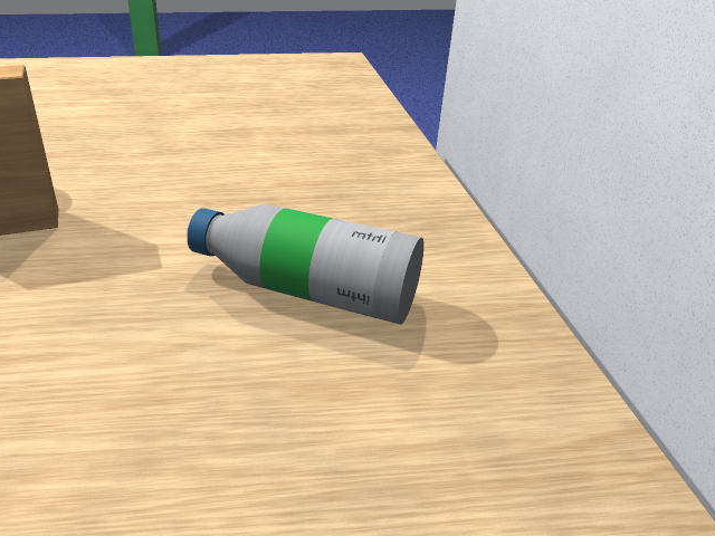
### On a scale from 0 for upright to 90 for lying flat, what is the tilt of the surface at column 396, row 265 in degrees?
49°.

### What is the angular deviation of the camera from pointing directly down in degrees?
57°.

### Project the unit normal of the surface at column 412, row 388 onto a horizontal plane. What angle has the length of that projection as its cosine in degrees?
90°.

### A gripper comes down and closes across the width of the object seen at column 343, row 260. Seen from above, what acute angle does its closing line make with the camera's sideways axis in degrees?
73°.

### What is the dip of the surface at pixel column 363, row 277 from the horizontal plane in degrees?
65°.

